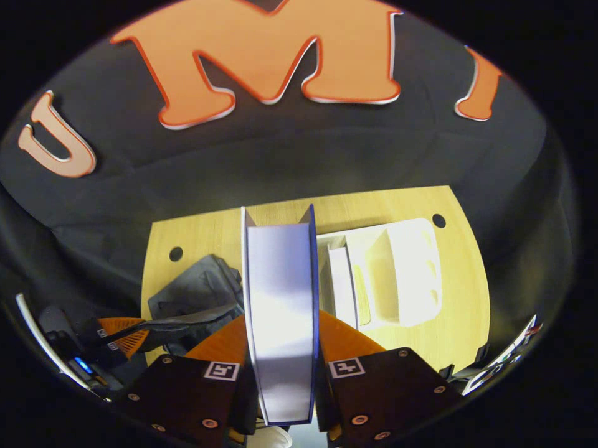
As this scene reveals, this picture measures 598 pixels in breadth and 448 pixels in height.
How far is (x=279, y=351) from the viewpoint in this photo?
0.084 m

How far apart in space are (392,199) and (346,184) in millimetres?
181

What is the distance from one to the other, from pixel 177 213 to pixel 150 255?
0.688 feet

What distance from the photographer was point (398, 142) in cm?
34.0

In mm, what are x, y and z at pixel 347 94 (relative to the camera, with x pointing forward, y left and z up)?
(220, -75, 209)

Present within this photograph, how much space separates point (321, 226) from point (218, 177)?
312 mm

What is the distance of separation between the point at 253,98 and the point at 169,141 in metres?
0.162

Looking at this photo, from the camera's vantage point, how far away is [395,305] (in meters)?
0.322

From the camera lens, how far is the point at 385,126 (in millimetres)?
292

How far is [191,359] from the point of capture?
61 mm

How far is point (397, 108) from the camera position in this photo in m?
0.246

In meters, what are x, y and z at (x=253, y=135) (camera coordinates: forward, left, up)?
(0.294, 0.070, 0.166)

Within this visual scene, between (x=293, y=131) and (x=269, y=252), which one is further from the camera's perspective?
(x=293, y=131)

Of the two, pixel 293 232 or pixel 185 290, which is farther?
pixel 185 290

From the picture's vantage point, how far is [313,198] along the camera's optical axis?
0.608 metres

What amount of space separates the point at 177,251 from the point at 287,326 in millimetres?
589

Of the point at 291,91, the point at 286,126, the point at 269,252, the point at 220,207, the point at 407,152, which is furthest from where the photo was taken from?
the point at 220,207

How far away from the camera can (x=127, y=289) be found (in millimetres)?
657

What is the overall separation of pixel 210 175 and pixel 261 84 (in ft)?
0.867

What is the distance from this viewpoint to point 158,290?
46.6 cm

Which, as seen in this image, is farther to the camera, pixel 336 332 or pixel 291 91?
pixel 291 91

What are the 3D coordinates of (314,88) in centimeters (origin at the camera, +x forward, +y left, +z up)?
(20.7, -2.7, 20.6)

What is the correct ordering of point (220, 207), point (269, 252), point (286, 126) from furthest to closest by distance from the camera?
point (220, 207), point (286, 126), point (269, 252)
